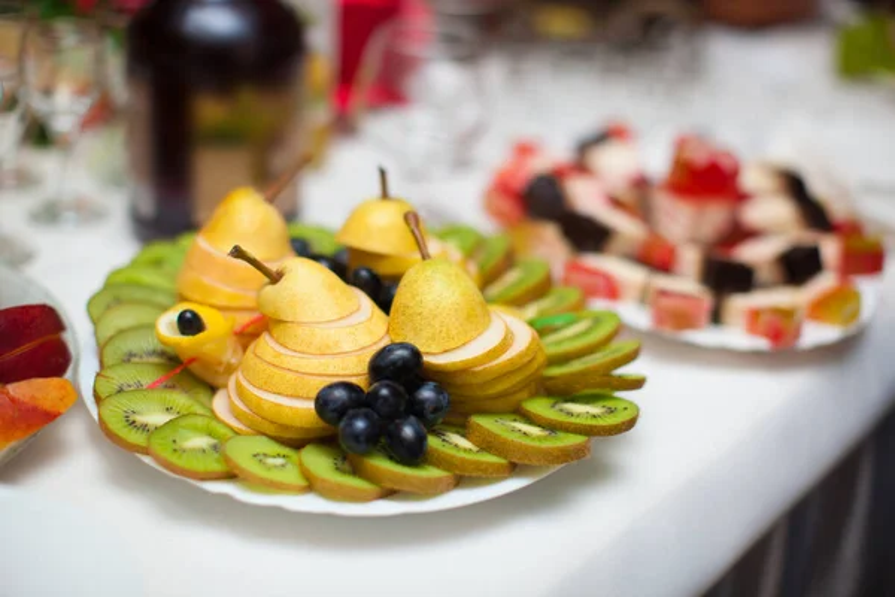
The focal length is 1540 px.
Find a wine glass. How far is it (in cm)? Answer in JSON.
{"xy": [63, 103], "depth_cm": 104.7}
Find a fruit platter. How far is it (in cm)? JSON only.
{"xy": [351, 363], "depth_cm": 77.2}
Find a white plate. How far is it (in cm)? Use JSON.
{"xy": [322, 503], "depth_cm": 73.3}
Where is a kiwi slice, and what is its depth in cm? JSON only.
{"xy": [525, 441], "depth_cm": 75.5}
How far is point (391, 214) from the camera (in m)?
0.862
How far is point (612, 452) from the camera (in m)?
0.854
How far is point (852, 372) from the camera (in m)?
0.998
